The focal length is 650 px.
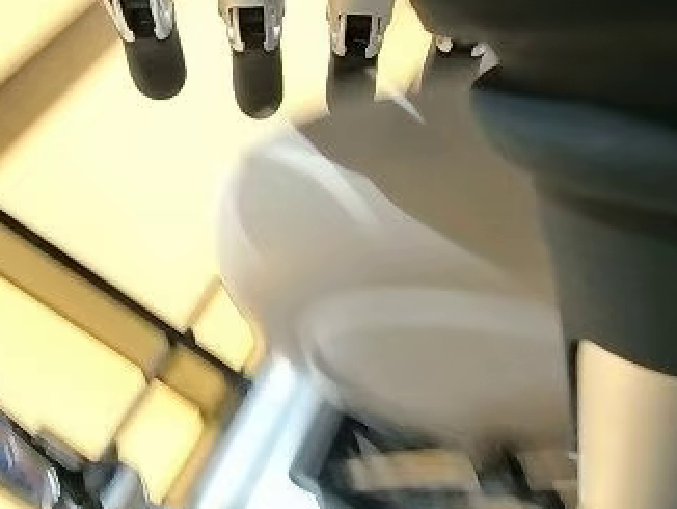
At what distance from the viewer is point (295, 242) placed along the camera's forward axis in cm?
16.0

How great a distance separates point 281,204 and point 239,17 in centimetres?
4.6

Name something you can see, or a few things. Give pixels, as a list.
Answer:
- pale plate (414,298)

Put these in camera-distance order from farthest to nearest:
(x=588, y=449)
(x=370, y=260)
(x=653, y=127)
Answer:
(x=370, y=260) > (x=588, y=449) > (x=653, y=127)

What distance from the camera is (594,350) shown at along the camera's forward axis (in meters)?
0.087

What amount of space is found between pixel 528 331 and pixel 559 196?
0.086 metres

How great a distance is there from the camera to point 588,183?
0.067 metres

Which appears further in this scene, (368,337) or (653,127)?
(368,337)

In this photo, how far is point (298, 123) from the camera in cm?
15.7

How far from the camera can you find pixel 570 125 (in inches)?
2.49

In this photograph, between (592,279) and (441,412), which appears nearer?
(592,279)

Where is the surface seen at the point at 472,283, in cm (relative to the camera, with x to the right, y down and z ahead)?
(3.0, 0.6, 15.0)

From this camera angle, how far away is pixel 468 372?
0.165 m

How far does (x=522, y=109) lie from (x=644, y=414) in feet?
0.147

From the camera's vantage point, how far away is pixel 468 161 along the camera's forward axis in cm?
14.4

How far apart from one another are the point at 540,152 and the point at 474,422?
0.131 metres

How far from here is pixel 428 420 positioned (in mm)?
200

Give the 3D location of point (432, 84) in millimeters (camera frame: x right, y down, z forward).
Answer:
(20, -38, 144)
